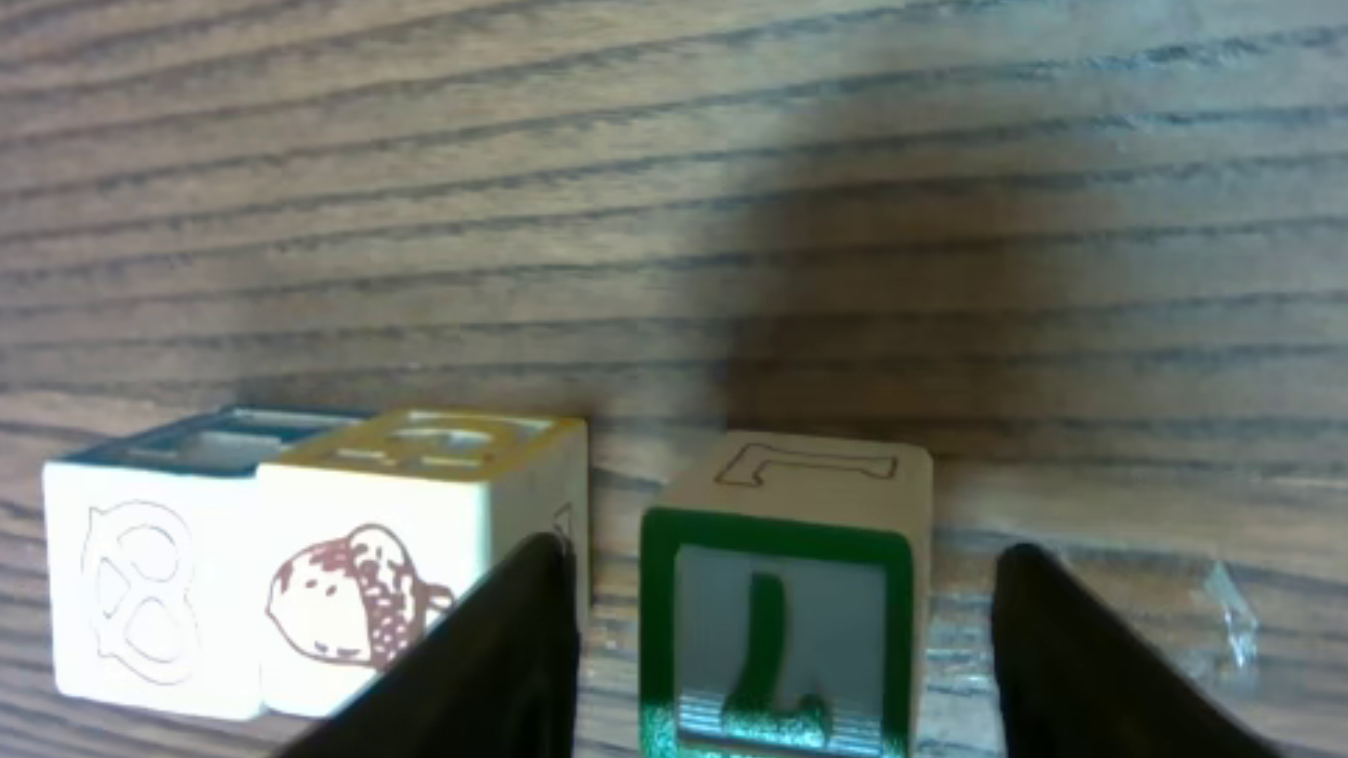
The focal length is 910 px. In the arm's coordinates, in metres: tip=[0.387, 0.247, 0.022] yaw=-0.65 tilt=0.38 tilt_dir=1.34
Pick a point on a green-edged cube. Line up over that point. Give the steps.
Green-edged cube: at (781, 606)
Where the gripper would land: (806, 587)
Gap right in the image ≈ -0.002 m
Gap up in the image ≈ -0.002 m
Image right, in the arm's axes = (cos(yaw), sin(yaw)) = (cos(-0.65), sin(-0.65)) = (0.796, -0.605)
Image up, in the arm's axes = (-sin(yaw), cos(yaw)) = (0.605, 0.796)
Move = gap right × image right + gap up × image up = -0.002 × (0.796, -0.605) + (-0.002) × (0.605, 0.796) = (-0.003, 0.000) m
Goal = tip + move = (0.387, 0.247) + (-0.003, 0.000) = (0.384, 0.247) m
Distance to move = √((-0.003)² + 0.000²) = 0.003 m
Lined up before moving (within 0.02 m)? 0.003 < 0.02, so yes
